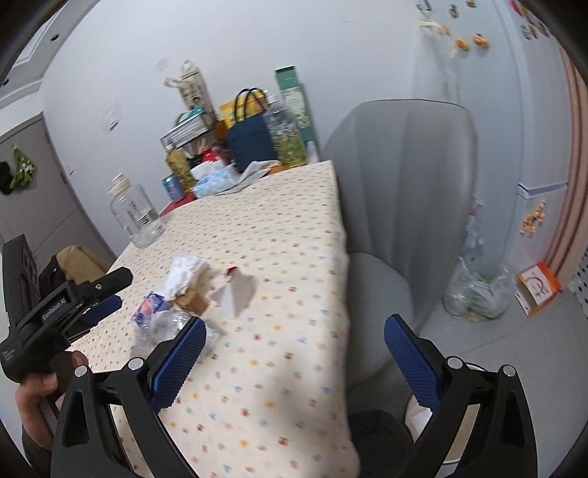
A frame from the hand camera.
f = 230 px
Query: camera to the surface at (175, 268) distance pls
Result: 29.9 cm
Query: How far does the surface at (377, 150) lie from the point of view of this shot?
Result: 52.0 cm
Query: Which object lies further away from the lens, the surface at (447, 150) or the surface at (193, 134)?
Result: the surface at (193, 134)
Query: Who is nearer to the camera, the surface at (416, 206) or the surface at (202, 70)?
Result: the surface at (416, 206)
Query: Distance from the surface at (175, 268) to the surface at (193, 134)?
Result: 81.1 cm
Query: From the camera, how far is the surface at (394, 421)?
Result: 28.0 cm
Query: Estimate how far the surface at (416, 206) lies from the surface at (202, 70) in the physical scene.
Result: 107.3 cm
